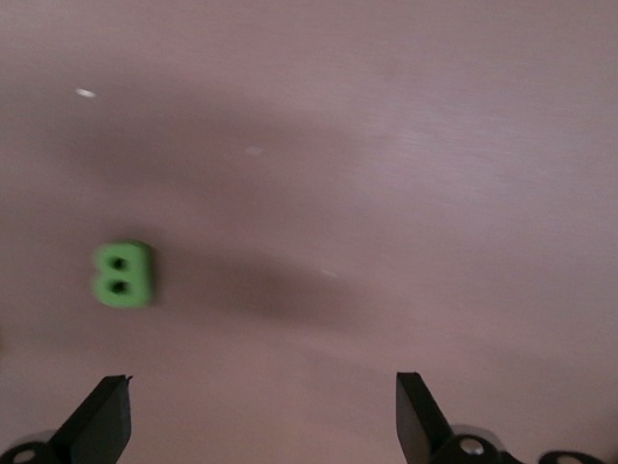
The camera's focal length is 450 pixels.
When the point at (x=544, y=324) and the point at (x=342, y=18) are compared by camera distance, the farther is the point at (x=544, y=324).
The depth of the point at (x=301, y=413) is 9.4 inches.
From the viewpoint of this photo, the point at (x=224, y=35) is 7.8 inches away.
